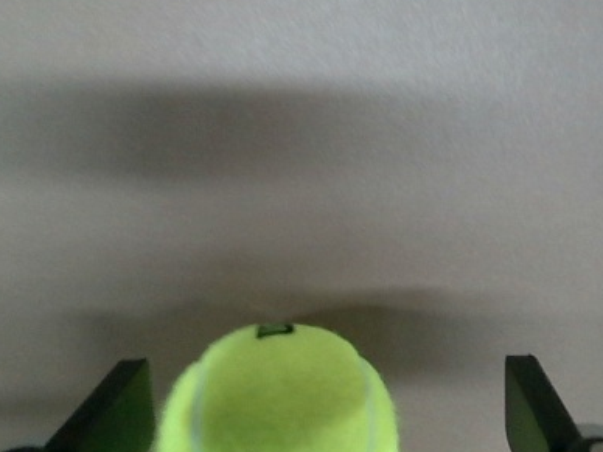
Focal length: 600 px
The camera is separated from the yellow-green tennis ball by 15.5 cm.
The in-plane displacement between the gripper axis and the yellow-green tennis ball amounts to 1.3 cm to the left and 1.1 cm down.
